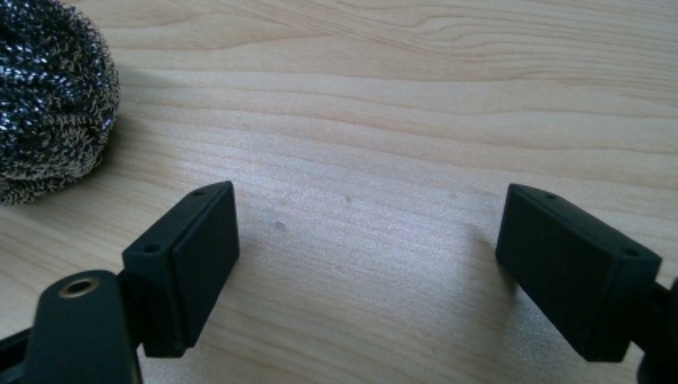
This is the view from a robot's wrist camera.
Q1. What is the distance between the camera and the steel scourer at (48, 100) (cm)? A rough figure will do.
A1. 9 cm

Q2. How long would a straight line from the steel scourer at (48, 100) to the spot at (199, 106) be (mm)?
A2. 47 mm

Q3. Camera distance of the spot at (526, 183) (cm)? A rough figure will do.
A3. 11 cm

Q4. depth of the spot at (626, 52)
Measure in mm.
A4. 141 mm

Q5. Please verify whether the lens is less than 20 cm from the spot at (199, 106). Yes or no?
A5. Yes

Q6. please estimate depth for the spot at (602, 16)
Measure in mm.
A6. 151 mm

